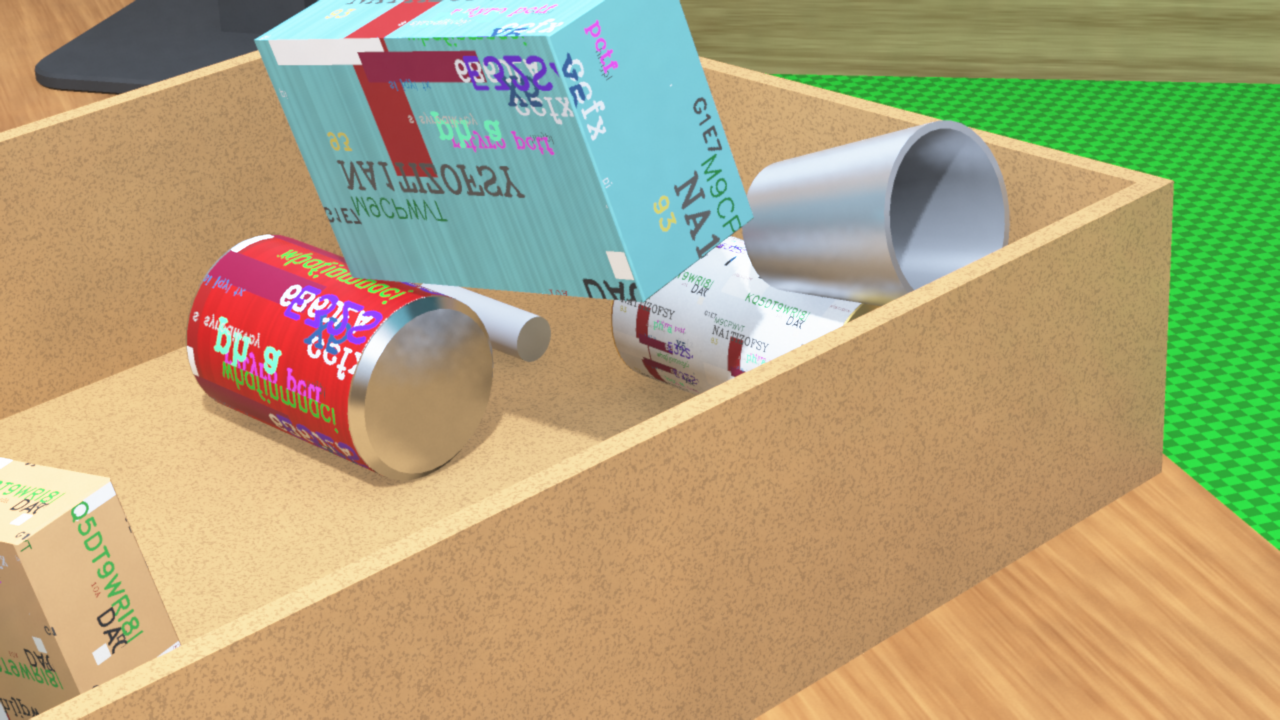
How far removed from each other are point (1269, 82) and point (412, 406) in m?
2.44

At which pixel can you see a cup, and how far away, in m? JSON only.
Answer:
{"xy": [847, 214], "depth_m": 0.991}

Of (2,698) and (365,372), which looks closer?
(2,698)

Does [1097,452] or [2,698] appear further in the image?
[1097,452]

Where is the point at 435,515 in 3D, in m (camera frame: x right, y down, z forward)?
(-0.078, 0.059, 1.043)

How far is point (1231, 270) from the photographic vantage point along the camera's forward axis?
279.6 cm

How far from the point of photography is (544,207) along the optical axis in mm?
961

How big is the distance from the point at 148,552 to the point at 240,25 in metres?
0.62

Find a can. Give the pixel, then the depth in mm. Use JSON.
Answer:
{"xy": [340, 356], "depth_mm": 1038}

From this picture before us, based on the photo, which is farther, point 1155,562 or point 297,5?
point 297,5

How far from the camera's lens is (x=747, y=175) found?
1151 millimetres

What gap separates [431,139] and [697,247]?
10.5 cm

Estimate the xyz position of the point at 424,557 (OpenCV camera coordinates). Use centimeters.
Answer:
(-6.1, 5.6, 77.3)

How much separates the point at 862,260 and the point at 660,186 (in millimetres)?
86

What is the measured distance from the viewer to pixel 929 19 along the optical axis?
11.015ft

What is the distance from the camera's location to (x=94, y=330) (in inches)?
45.67

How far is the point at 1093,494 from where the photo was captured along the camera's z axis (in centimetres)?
102.4

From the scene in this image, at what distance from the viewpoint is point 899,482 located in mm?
931

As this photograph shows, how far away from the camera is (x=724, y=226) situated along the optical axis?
0.97 meters
